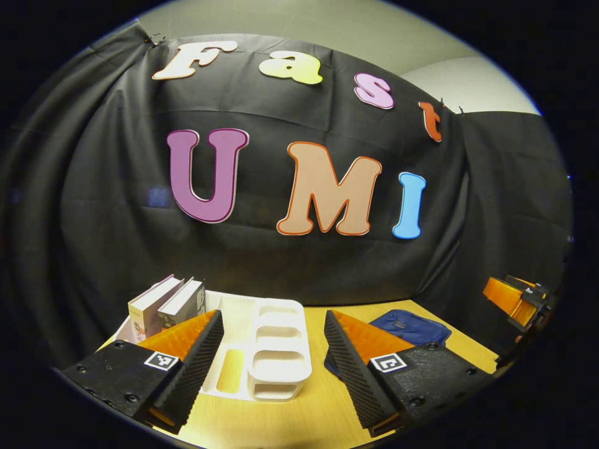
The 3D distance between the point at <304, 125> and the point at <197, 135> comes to 30cm.
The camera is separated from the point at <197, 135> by 46cm.
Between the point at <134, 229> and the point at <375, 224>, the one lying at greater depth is the point at <375, 224>.
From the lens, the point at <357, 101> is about 52cm away.
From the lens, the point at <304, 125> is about 50cm away.
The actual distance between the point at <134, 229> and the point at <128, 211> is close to 6cm.
